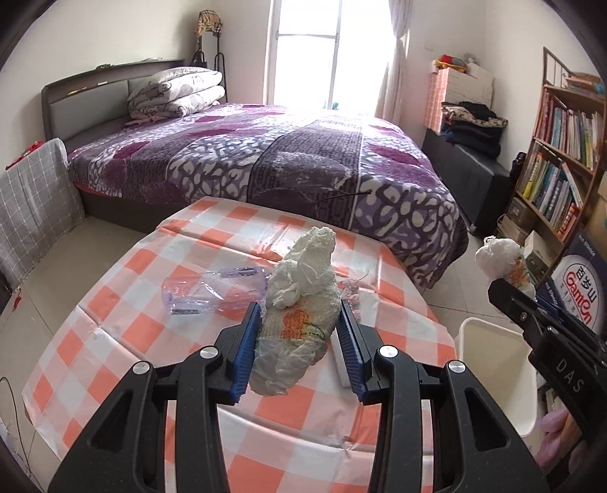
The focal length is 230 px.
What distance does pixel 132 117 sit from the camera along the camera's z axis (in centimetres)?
127.1

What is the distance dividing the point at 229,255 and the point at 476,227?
1279 mm

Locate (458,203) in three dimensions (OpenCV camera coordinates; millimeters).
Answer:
(1038, -310, 1248)

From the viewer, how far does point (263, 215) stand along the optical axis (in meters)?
0.516

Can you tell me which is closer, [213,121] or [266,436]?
[266,436]

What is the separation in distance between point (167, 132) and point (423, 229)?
3.818ft

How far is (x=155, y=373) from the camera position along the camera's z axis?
65 mm

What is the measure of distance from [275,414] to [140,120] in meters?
1.989

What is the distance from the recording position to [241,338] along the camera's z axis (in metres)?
0.090

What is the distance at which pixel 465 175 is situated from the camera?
44.42 inches

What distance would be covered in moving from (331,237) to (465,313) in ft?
2.720

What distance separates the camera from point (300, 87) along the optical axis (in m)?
2.149

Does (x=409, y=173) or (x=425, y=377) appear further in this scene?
(x=409, y=173)

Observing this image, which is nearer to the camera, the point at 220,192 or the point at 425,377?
the point at 425,377

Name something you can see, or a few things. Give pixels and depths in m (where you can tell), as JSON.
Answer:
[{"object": "checked table", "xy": [114, 341], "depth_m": 0.252}, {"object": "purple bed", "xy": [284, 167], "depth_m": 0.546}, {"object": "crushed clear plastic bottle", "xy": [212, 292]}, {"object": "white bin", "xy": [493, 363]}]

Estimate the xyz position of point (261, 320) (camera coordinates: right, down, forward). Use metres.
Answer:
(-0.019, 0.035, 0.115)

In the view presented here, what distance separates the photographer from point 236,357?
78mm

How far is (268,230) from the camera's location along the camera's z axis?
0.474 m
